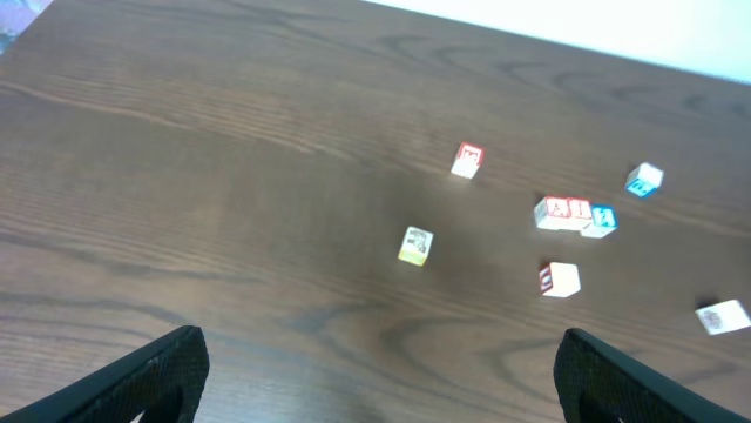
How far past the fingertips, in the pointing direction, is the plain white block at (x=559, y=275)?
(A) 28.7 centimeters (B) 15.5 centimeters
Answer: A
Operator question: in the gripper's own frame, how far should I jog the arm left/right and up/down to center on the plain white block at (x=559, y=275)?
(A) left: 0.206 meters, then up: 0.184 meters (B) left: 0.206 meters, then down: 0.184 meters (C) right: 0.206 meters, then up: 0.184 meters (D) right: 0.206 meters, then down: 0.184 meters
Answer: D
